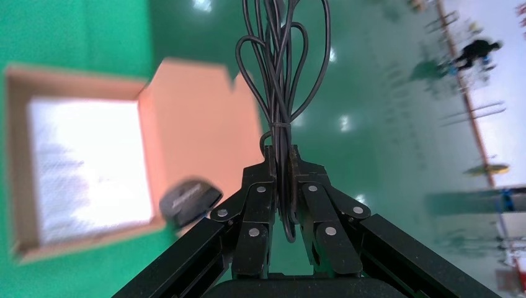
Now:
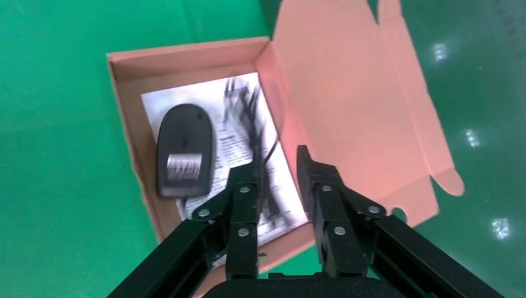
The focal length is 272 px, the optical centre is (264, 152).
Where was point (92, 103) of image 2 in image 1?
out of view
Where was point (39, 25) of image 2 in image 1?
out of view
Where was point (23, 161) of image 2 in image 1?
out of view
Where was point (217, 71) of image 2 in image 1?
[104, 96]
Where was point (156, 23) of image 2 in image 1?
[57, 49]
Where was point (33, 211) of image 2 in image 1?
out of view
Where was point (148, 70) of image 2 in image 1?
[38, 84]
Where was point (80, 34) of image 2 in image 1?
out of view
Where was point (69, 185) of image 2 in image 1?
out of view
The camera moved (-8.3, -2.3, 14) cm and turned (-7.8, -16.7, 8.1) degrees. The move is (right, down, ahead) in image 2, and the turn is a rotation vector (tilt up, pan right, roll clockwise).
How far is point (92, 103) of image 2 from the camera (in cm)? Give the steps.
In image 1: out of view, so can't triangulate
Depth by eye ≈ 29.0 cm
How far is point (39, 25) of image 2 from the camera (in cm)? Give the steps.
In image 1: out of view, so can't triangulate
Depth by eye ≈ 28.3 cm
